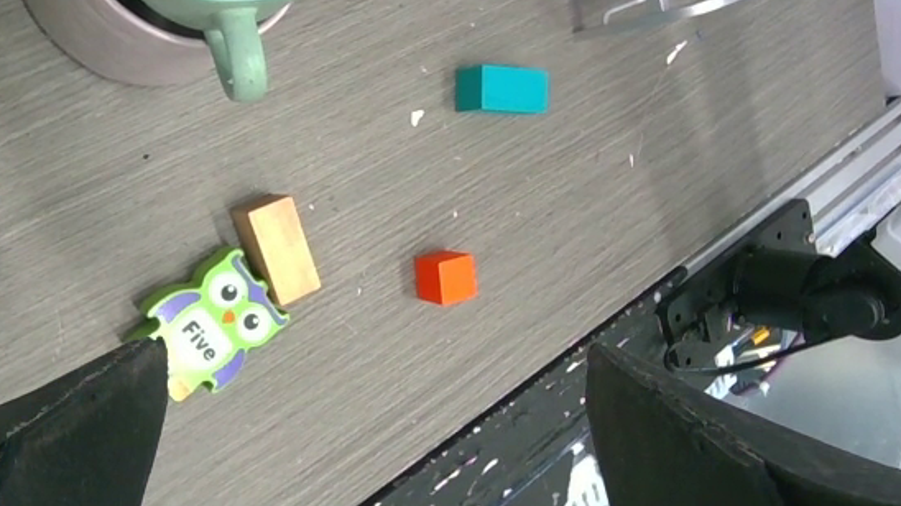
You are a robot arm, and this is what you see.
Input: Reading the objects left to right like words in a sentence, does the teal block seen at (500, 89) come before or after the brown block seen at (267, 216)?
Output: after
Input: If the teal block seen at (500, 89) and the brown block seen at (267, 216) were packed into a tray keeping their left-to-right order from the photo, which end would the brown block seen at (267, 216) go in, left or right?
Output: left
